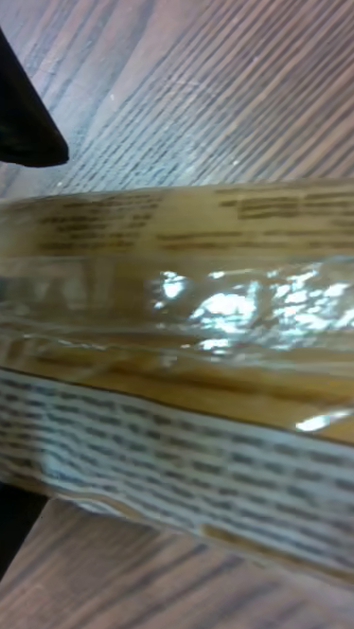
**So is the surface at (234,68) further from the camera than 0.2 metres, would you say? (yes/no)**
No.

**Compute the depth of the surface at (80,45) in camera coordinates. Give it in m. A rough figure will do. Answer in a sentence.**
The distance from the camera to the surface at (80,45) comes out to 0.12 metres.

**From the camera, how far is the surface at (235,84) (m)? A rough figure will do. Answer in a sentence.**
From the viewpoint of this photo, the surface at (235,84) is 0.10 metres away.

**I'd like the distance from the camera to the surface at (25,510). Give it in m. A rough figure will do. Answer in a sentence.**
By my estimate, the surface at (25,510) is 0.07 metres from the camera.

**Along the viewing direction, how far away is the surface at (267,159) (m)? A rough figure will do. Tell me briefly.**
The scene depth at the surface at (267,159) is 0.09 metres.

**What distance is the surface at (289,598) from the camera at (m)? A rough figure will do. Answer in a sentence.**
The camera is separated from the surface at (289,598) by 0.07 metres.

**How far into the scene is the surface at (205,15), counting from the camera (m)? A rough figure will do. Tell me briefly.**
The surface at (205,15) sits 0.10 metres from the camera.

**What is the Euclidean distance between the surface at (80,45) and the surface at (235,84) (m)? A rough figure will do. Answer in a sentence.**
Going straight from the surface at (80,45) to the surface at (235,84) covers 0.07 metres.

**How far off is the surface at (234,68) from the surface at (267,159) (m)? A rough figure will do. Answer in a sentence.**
The surface at (234,68) lies at a distance from the surface at (267,159) of about 0.03 metres.

